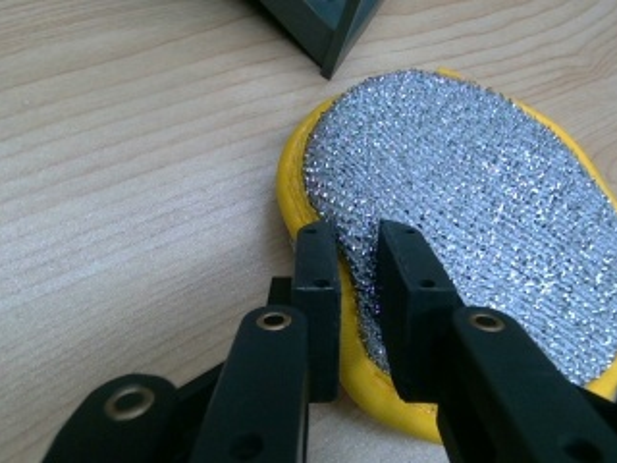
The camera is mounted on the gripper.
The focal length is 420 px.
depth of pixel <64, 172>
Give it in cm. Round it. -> 12 centimetres
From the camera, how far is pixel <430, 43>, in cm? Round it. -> 19 centimetres
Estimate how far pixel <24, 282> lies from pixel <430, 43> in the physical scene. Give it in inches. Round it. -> 7 inches
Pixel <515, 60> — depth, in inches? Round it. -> 8 inches
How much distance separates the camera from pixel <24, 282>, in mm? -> 109 millimetres
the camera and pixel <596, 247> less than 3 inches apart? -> no
